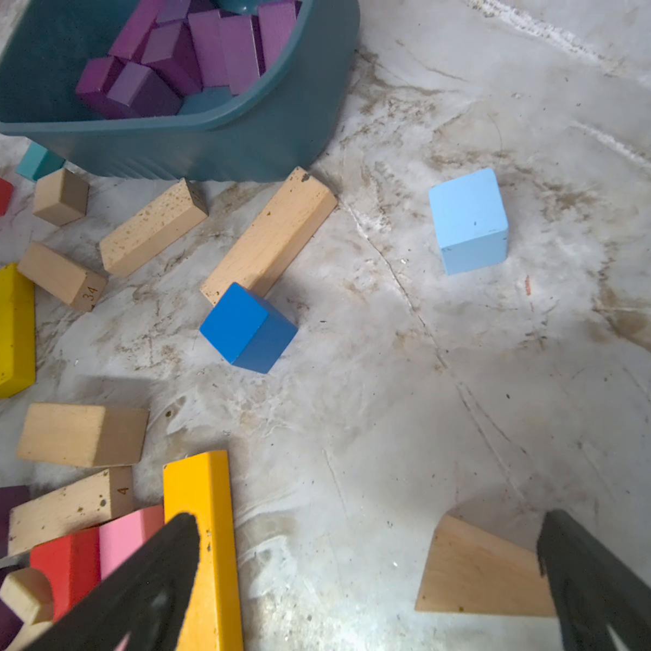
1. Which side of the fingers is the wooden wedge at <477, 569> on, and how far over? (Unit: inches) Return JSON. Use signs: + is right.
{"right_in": 1.4}
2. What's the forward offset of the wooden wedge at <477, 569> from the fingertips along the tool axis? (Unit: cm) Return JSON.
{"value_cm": 1.3}
